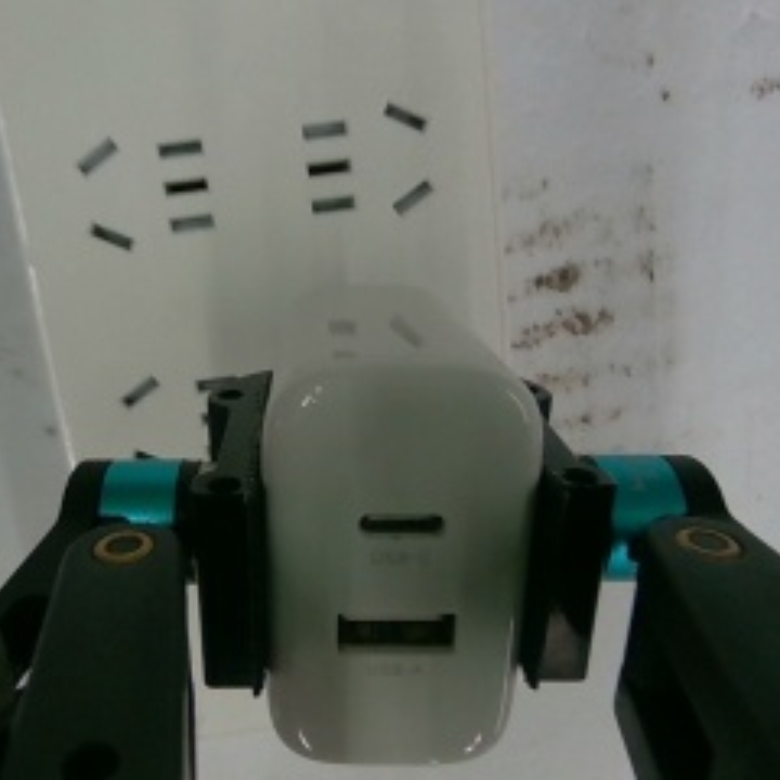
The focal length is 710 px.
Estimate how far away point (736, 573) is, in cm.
6.6
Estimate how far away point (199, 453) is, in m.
0.134
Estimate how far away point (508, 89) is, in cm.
14.9
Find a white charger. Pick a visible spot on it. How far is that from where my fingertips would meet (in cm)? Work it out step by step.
Where the fingertips would meet: pixel (354, 430), depth ≈ 11.2 cm
White charger: pixel (401, 446), depth ≈ 7.6 cm
Forward = object depth - fingertip depth = 7.6 - 11.2 = -3.6 cm
Right of the fingertips ≈ 0.2 cm
Down from the fingertips ≈ 0.0 cm
Straight-line distance = sqrt(forward^2 + right^2 + down^2) = sqrt((-3.6)^2 + 0.2^2 + 0.0^2) = 3.6 cm
